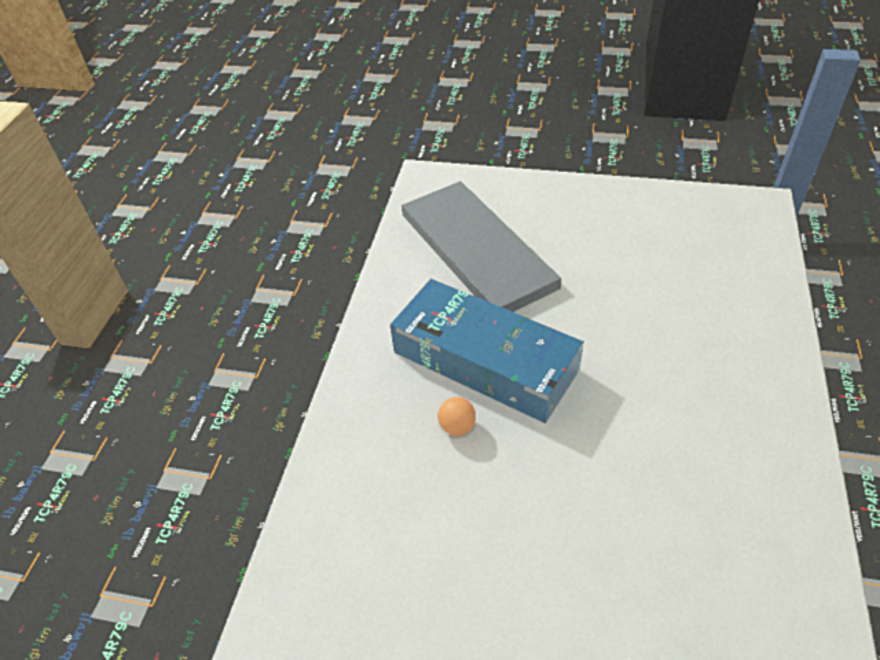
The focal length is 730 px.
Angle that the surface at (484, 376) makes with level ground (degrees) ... 89
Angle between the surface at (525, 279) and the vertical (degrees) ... 90
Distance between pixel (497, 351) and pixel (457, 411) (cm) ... 8.7
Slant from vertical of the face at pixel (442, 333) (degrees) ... 90
